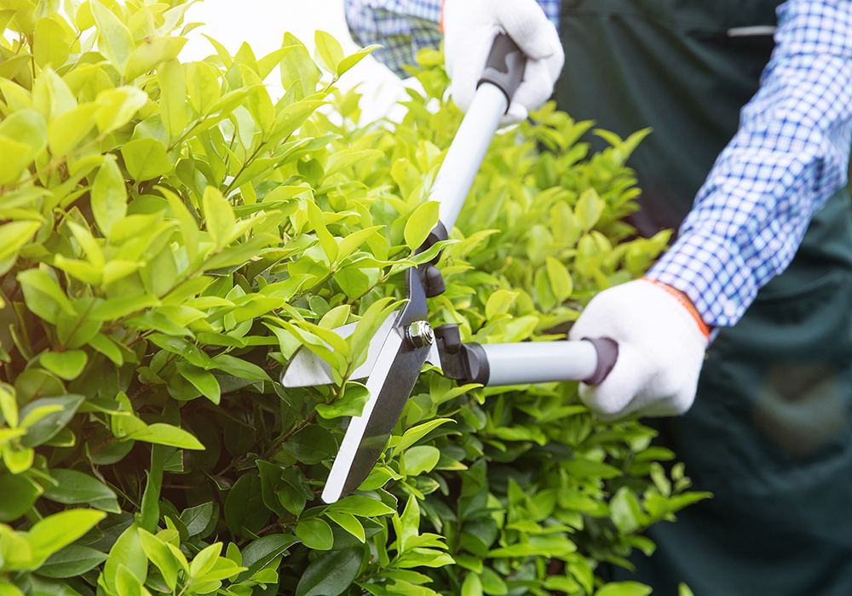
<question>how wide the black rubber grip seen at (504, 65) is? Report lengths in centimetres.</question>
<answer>Approx. 3.6 centimeters</answer>
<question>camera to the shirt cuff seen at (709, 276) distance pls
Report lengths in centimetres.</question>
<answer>Approx. 67.4 centimeters</answer>
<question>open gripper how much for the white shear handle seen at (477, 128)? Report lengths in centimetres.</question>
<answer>Approx. 2.7 centimeters</answer>
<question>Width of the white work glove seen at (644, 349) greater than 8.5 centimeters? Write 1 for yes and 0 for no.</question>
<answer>1</answer>
